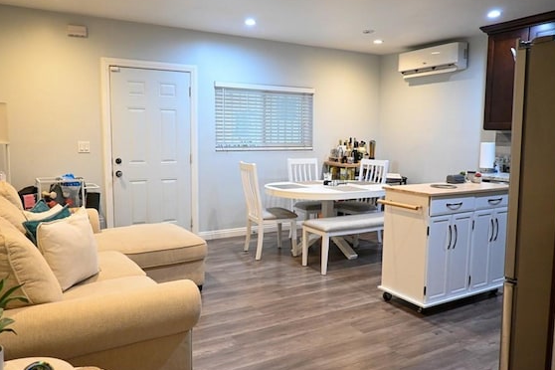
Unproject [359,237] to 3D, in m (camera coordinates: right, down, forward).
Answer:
(1.07, 0.68, 5.58)

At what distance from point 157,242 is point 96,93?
7.07ft

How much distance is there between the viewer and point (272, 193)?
440 cm

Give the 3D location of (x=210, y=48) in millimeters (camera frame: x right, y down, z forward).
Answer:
(-822, -1670, 5112)

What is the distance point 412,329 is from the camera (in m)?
2.90

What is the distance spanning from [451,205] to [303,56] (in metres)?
3.48

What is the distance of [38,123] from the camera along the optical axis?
4.23 m

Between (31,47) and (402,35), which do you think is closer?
(31,47)

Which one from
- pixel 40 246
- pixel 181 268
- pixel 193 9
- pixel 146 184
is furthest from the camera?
pixel 146 184

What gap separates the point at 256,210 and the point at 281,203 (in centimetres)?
135

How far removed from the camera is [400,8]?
4.09 meters

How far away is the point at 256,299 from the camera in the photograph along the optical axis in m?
3.39

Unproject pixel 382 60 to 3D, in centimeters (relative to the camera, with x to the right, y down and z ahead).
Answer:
(160, -191, 648)

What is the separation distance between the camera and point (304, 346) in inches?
104

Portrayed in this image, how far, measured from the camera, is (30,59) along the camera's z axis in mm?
4145

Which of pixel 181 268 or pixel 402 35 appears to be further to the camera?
pixel 402 35

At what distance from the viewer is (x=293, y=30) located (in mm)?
4946

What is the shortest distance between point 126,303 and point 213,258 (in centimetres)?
280

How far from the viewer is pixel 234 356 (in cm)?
250

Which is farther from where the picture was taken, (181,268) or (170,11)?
(170,11)

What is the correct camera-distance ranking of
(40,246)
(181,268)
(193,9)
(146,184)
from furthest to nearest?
1. (146,184)
2. (193,9)
3. (181,268)
4. (40,246)

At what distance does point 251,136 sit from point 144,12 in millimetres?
2006

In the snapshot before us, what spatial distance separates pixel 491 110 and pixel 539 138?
3.55 m
